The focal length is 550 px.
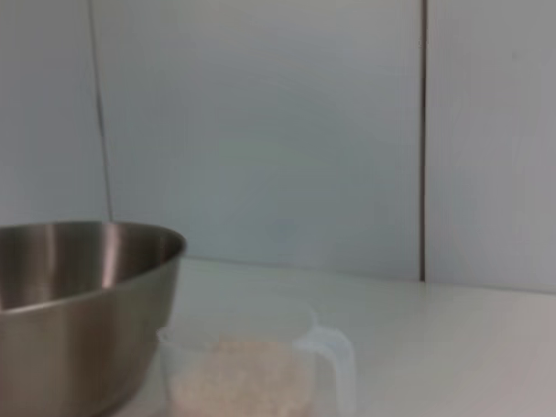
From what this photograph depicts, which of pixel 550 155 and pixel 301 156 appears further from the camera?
pixel 301 156

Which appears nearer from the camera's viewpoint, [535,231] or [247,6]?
[535,231]

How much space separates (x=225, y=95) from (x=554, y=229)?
35.0 centimetres

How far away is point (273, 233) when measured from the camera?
61.3cm

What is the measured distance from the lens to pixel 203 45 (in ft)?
1.983

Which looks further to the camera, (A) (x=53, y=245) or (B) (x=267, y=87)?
(B) (x=267, y=87)

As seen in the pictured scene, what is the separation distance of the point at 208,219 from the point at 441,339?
1.054 ft

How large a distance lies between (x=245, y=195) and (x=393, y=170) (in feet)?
0.562

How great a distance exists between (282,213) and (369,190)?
103mm

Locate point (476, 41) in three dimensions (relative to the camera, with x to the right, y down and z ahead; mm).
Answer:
(172, -144, 482)

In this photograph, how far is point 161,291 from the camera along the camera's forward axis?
314 millimetres

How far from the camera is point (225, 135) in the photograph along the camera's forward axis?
2.013 ft

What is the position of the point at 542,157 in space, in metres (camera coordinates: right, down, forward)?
(0.227, -0.044, 0.478)

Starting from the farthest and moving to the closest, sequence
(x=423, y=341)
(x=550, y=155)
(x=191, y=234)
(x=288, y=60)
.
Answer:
(x=191, y=234) → (x=288, y=60) → (x=550, y=155) → (x=423, y=341)

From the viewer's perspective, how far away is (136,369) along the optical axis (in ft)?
1.054

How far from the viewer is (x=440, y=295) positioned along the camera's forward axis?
512 mm

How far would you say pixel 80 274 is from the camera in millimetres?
421

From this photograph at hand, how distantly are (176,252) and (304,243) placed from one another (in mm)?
260

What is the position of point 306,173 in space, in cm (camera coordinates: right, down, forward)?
(3.0, -3.7, 58.0)

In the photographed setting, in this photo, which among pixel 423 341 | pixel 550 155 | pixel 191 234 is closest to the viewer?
pixel 423 341

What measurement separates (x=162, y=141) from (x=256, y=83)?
14.3 cm

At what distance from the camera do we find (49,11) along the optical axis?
693mm

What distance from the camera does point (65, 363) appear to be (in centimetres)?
28.2
